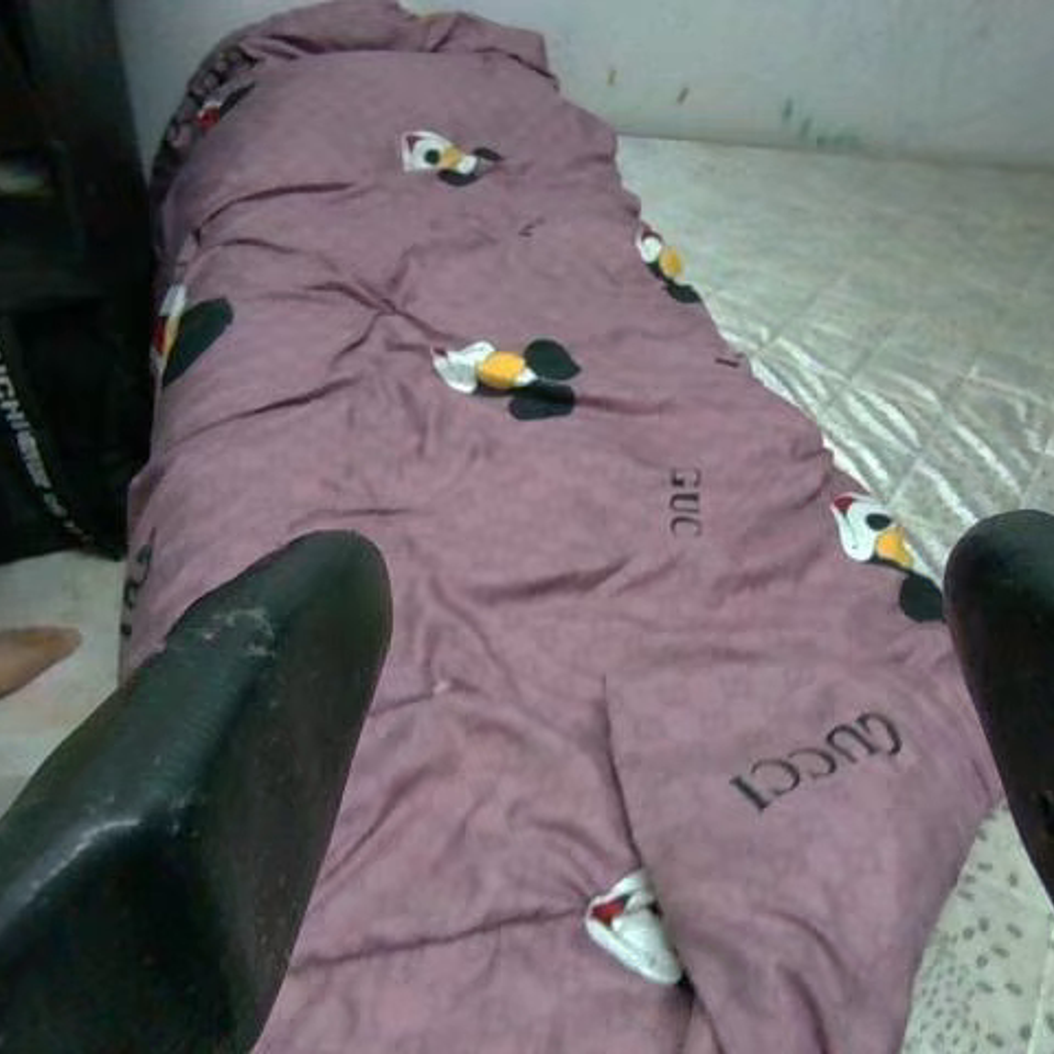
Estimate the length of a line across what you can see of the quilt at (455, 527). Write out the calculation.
Real span ≈ 54.3 cm
Endpoints: (128, 527), (899, 527)
Span in pixels = 899 − 128 = 771 px
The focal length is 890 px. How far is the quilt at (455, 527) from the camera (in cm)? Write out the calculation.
Distance = focal length × real span ÷ span in pixels = 890 × 54.3 ÷ 771 = 62.7 cm
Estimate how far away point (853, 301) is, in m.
1.01
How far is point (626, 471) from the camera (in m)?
0.66
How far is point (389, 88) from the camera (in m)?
1.08
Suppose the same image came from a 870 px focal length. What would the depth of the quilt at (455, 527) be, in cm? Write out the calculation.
Distance = focal length × real span ÷ span in pixels = 870 × 54.3 ÷ 771 = 61.3 cm
